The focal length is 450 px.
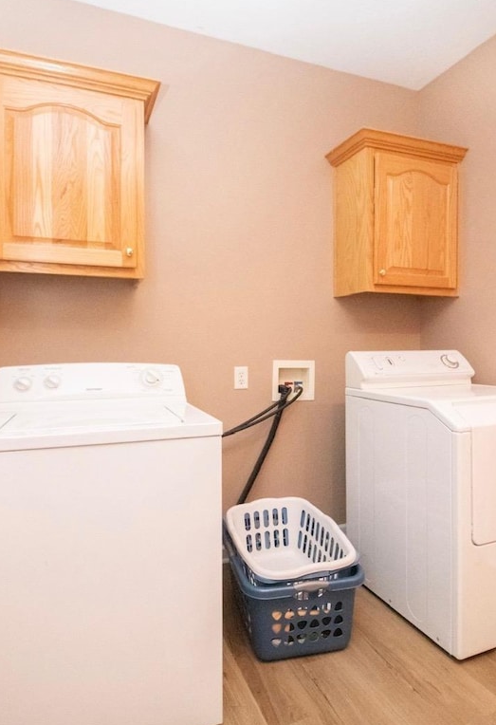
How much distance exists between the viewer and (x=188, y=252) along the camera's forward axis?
204cm

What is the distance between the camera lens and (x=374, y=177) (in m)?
2.05

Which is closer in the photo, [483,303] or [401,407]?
[401,407]

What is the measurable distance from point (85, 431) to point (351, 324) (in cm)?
162

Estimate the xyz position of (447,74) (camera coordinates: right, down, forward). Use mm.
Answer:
(1027, -1484, 2293)

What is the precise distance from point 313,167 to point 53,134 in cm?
122

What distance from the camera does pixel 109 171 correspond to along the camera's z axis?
167cm

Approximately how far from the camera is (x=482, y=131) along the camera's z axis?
83.4 inches

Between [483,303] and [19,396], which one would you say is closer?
[19,396]

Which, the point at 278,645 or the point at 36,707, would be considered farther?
the point at 278,645

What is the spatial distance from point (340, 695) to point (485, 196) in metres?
2.12

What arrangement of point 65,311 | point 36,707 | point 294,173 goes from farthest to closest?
point 294,173 > point 65,311 > point 36,707

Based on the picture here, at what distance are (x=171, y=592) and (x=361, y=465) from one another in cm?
106

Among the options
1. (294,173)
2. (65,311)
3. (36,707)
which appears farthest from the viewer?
(294,173)

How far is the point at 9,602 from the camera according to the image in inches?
41.1

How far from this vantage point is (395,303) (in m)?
2.47

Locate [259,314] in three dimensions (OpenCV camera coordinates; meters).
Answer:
(0.06, -0.23, 2.16)

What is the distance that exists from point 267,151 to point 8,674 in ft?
7.10

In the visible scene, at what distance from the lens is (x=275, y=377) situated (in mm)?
2196

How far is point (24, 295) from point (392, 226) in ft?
5.37

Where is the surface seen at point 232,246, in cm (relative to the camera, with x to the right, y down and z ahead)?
(-7, -55, 211)

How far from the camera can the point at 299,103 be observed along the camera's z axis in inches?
87.3

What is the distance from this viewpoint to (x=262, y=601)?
1456 millimetres
